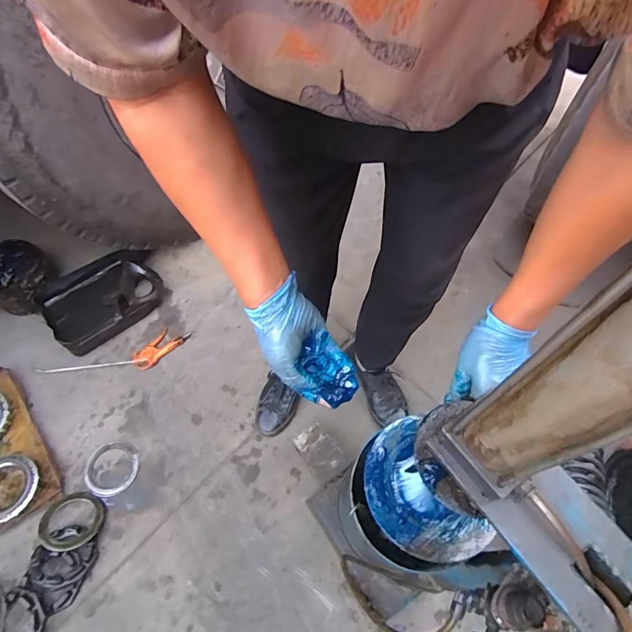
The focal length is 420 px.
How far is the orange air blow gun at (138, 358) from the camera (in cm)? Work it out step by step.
Edge pixels: (56, 373), (189, 333)
True span ≈ 37.0 cm
Span in pixels = √((189 - 56)² + (373 - 333)²) = 139 px
Depth = focal length · true span / span in pixels = 420 · 37.0 / 139 = 111.8 cm
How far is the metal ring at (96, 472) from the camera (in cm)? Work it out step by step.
Edge pixels: (110, 442), (110, 498)
True span ≈ 13.2 cm
Span in pixels = 498 - 442 = 56 px
Depth = focal length · true span / span in pixels = 420 · 13.2 / 56 = 99.0 cm
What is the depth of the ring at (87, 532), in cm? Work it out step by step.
Edge pixels: (39, 521), (104, 521)
True span ≈ 14.2 cm
Span in pixels = 104 - 39 = 65 px
Depth = focal length · true span / span in pixels = 420 · 14.2 / 65 = 91.8 cm
